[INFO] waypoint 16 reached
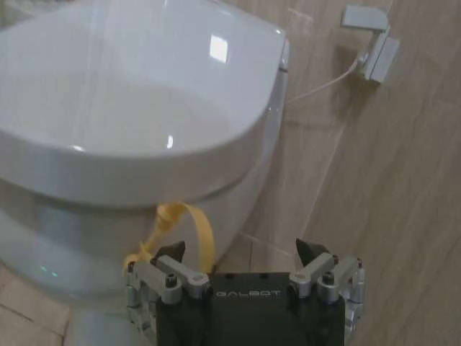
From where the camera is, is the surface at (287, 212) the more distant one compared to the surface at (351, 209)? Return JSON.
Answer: {"estimate": true}
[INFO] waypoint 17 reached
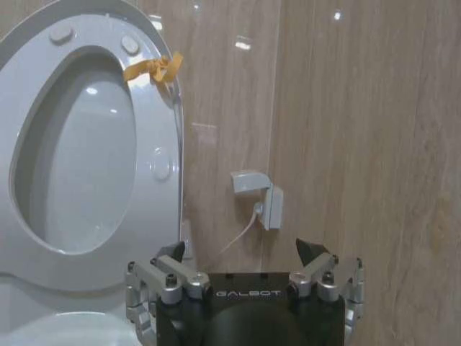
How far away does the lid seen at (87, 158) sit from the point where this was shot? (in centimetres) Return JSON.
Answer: {"estimate_cm": 46.9}
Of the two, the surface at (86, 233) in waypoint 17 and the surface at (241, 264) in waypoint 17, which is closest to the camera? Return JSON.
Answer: {"estimate": "surface at (86, 233) in waypoint 17"}
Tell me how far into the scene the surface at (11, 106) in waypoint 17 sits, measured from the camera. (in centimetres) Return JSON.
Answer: {"estimate_cm": 40.8}
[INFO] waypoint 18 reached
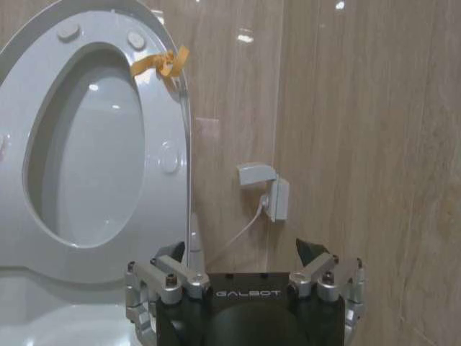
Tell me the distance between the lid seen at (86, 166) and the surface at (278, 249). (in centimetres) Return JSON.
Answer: {"estimate_cm": 58.9}
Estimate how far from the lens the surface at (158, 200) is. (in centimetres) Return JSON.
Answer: {"estimate_cm": 41.1}
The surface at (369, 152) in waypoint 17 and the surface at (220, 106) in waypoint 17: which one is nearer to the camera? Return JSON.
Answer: {"estimate": "surface at (369, 152) in waypoint 17"}
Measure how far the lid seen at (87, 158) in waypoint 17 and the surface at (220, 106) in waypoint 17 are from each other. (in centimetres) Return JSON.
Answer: {"estimate_cm": 42.6}
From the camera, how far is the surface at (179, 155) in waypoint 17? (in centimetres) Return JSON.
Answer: {"estimate_cm": 44.2}
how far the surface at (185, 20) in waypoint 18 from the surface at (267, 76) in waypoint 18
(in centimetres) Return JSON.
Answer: {"estimate_cm": 30.5}
